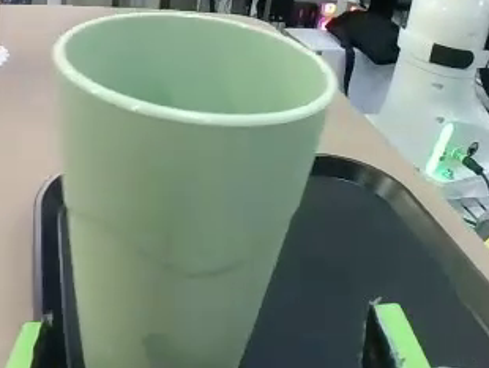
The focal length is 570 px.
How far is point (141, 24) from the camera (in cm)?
20.4
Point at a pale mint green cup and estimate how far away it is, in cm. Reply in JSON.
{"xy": [138, 119], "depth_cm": 13.9}
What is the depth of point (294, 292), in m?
0.315
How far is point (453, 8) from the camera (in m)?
0.651
